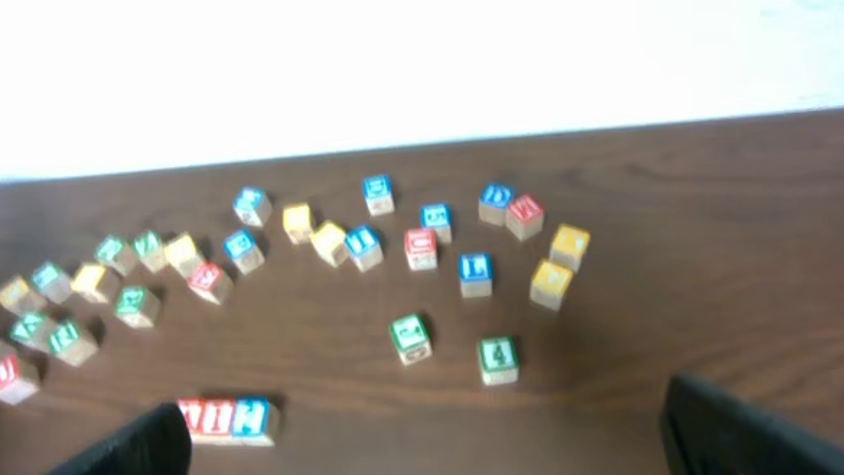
fingertips to the green block at (409, 331) under 30 inches? Yes or no? yes
